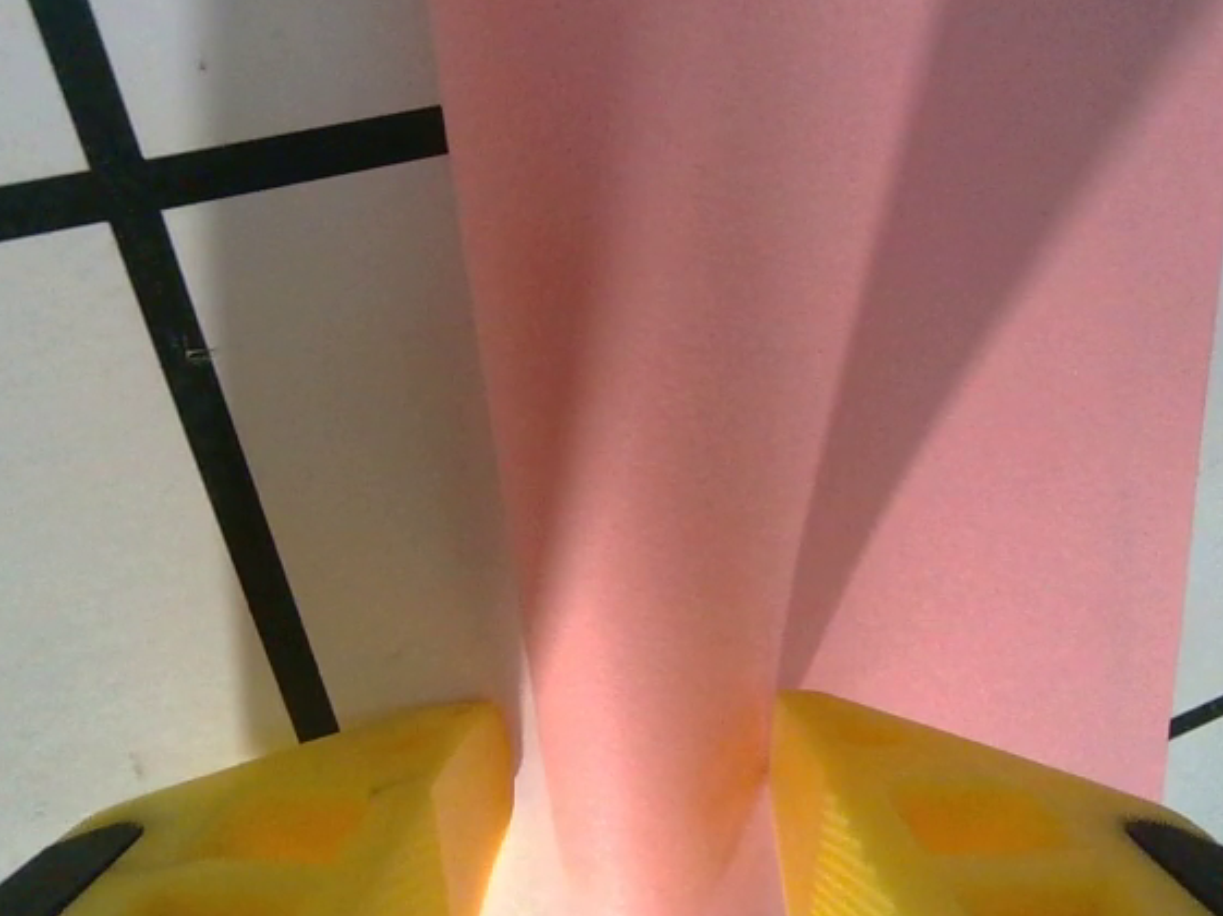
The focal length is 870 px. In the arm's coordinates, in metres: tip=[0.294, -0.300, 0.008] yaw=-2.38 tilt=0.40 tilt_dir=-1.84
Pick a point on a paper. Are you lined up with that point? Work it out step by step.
Paper: at (833, 214)
Going straight down, the gripper lands at: (623, 729)
Error right in the picture: about 0.021 m
Error up in the picture: about 0.054 m
Picture right, in the arm's axes = (cos(yaw), sin(yaw)) = (cos(-2.38), sin(-2.38)) = (-0.724, -0.690)
Picture up, in the arm's axes = (-sin(yaw), cos(yaw)) = (0.690, -0.724)
Move = error right * picture right + error up * picture up = 0.021 * (-0.724, -0.690) + 0.054 * (0.690, -0.724) = (0.022, -0.054) m
Goal = tip + move = (0.294, -0.300) + (0.022, -0.054) = (0.316, -0.354) m
Distance to move = sqrt(0.022^2 + (-0.054)^2) = 0.058 m
Lined up (within 0.02 m)? 0.058 >= 0.02, so no
